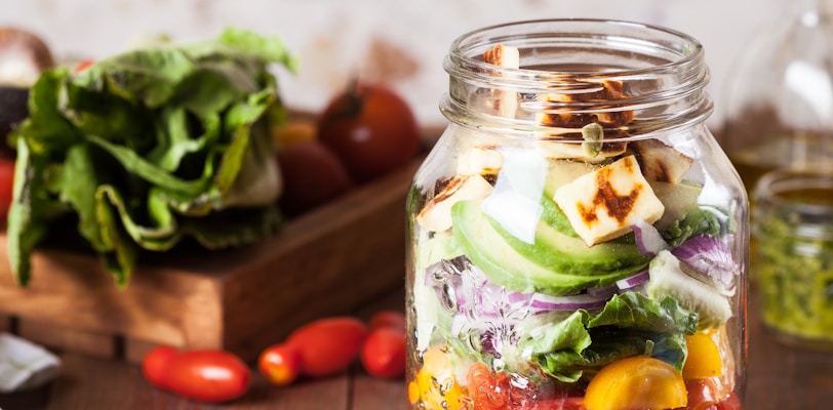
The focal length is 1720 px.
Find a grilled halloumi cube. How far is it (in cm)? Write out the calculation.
Location: (608, 201)
Endpoints: (564, 212), (652, 190)
Apparent span = sqrt((652 - 564)^2 + (212 - 190)^2) = 91 px
Real span: about 2.5 cm
Distance from the camera = focal length * real span / apparent span = 1720 * 2.5 / 91 = 47.3 cm
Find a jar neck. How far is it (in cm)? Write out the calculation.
Location: (578, 79)
Endpoints: (450, 79), (707, 79)
Apparent span = 707 - 450 = 257 px
Real span: about 7.3 cm
Distance from the camera = focal length * real span / apparent span = 1720 * 7.3 / 257 = 48.9 cm
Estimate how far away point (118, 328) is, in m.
0.69
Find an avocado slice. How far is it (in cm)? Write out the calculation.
Location: (540, 257)
Endpoints: (455, 235), (642, 268)
Apparent span = sqrt((642 - 455)^2 + (268 - 235)^2) = 190 px
Real span: about 5.2 cm
Distance from the camera = focal length * real span / apparent span = 1720 * 5.2 / 190 = 47.1 cm
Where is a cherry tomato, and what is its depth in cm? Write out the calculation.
Location: (198, 373)
Endpoints: (143, 365), (249, 381)
Apparent span = sqrt((249 - 143)^2 + (381 - 365)^2) = 107 px
Real span: about 4.0 cm
Distance from the camera = focal length * real span / apparent span = 1720 * 4.0 / 107 = 64.3 cm
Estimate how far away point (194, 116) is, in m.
0.68
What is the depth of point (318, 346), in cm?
66.5
